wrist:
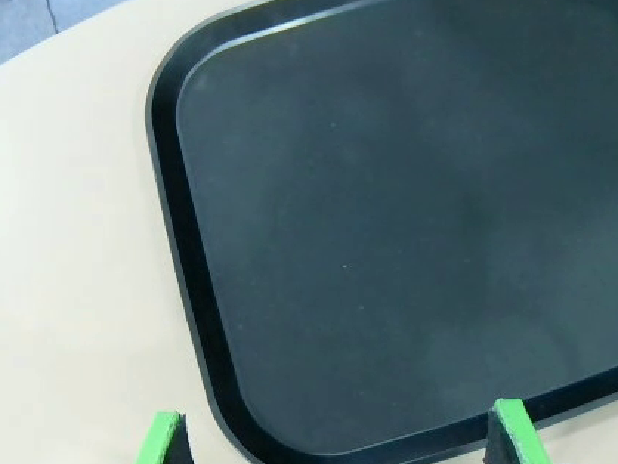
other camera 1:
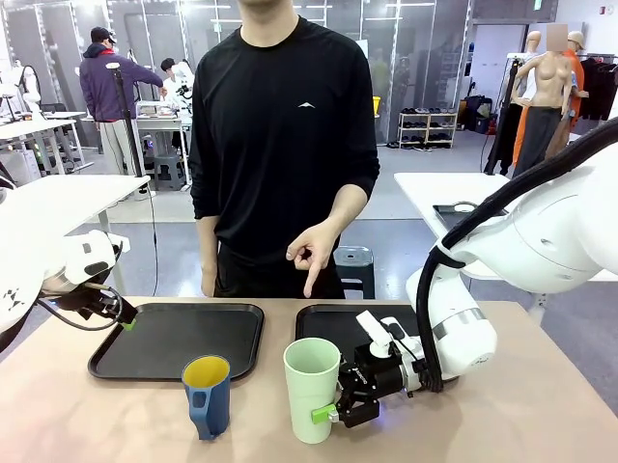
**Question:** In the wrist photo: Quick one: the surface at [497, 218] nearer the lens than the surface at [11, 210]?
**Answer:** yes

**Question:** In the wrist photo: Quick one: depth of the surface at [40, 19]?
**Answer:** 145.5 centimeters

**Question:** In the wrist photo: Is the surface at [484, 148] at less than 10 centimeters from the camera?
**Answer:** no

